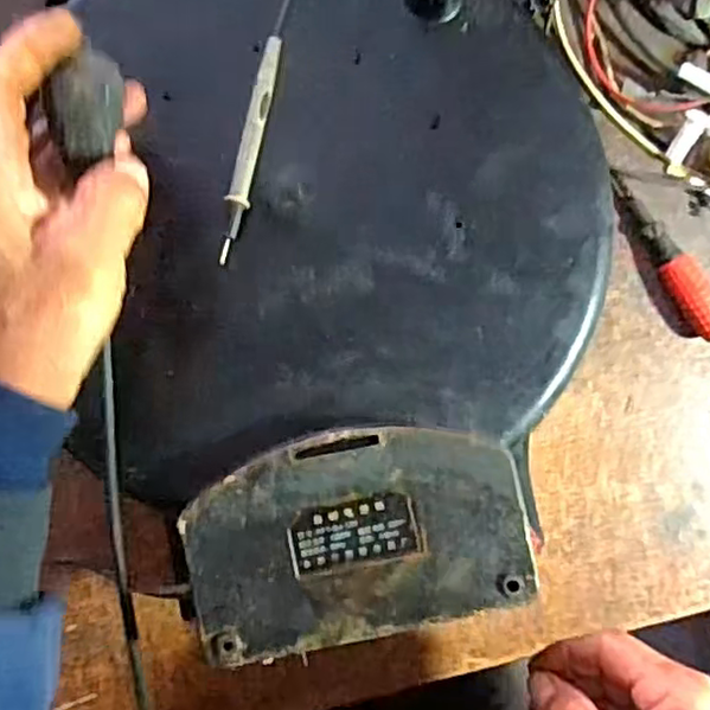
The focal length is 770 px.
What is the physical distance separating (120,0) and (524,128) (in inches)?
9.11

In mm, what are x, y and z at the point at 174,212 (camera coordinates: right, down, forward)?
(-97, -76, 405)

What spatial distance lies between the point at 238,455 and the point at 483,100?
0.23 m

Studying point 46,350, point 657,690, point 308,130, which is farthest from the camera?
point 308,130

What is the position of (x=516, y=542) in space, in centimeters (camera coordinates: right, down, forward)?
(7.6, 8.8, 37.8)

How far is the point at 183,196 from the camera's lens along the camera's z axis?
399mm

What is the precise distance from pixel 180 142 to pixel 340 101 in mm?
88

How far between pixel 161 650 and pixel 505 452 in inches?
10.96

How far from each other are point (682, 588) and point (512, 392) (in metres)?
0.22

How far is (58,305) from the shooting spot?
268 millimetres

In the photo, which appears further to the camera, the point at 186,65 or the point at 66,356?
the point at 186,65

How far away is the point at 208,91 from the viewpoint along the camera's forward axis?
0.40 meters

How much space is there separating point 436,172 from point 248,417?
0.16 m

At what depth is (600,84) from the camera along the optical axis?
1.724 feet

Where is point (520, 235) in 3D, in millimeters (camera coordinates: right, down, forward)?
(85, -62, 401)

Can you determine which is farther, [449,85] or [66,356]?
[449,85]

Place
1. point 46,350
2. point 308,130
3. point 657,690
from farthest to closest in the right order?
point 308,130 → point 657,690 → point 46,350

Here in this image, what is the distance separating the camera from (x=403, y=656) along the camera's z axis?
0.51 m

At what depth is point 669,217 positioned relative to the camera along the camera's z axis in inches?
20.54

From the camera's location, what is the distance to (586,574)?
51.5 centimetres

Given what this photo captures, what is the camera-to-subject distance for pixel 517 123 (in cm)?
41.2

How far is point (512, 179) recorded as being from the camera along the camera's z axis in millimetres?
406

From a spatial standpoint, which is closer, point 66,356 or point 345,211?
point 66,356
